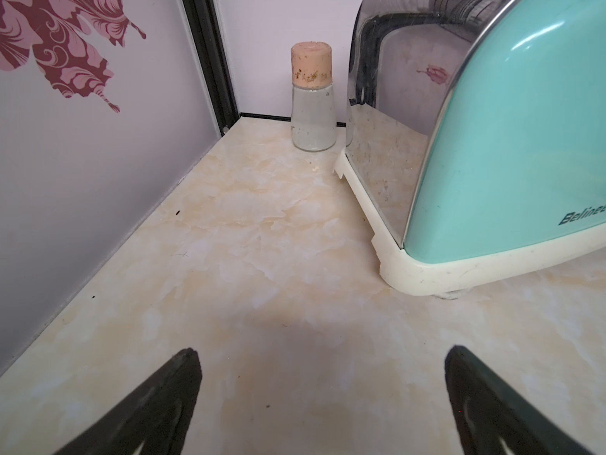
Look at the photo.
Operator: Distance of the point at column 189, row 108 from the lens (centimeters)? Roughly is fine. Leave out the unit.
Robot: 42
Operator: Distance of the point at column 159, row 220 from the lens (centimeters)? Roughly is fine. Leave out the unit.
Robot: 28
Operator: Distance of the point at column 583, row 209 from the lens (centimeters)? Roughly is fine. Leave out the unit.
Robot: 17
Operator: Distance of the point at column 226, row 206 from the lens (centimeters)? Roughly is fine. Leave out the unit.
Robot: 29
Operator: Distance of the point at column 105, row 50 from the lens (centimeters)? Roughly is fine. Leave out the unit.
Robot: 29
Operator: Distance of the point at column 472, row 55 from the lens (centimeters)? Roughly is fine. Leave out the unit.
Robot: 10
